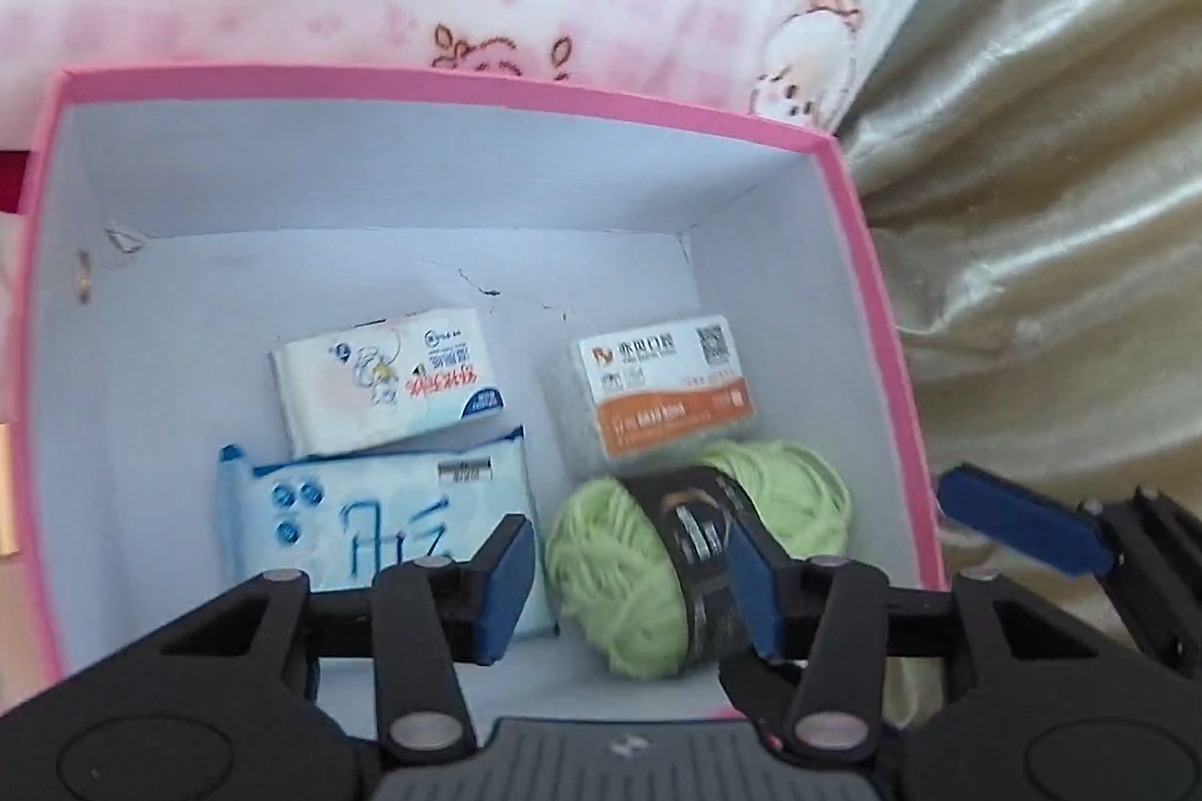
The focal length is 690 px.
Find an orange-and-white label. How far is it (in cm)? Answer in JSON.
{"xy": [666, 381], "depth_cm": 29.0}
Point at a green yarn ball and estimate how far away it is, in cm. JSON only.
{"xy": [609, 569], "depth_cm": 22.8}
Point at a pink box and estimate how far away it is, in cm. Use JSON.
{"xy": [214, 215], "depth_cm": 22.2}
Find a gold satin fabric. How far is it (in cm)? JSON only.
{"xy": [1108, 190], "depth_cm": 40.6}
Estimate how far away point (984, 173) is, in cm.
52.9
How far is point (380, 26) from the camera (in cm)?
21.5
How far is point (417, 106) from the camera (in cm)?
19.2
